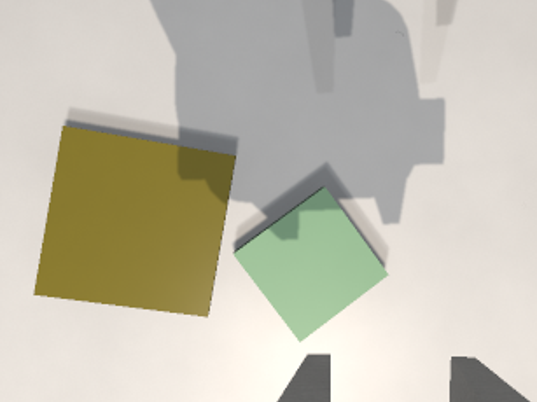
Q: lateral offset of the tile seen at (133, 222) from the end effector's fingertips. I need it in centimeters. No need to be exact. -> Close to 9 centimeters to the left.
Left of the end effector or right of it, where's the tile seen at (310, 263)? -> Looks like left.
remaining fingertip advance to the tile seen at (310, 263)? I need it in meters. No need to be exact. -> It's 0.07 meters.
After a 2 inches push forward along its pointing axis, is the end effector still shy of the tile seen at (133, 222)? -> yes
